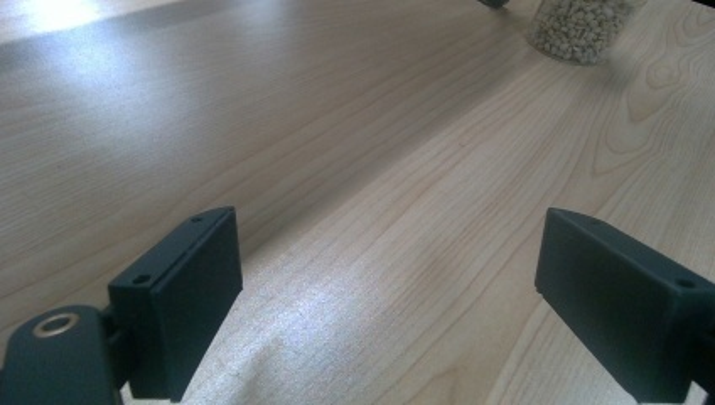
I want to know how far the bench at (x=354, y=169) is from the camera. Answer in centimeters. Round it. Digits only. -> 18
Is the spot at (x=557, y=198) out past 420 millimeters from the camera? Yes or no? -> No
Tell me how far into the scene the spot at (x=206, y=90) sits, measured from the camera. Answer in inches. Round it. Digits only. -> 8
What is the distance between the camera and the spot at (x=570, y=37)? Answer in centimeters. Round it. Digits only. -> 26
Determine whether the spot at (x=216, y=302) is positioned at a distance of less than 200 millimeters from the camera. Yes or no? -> Yes
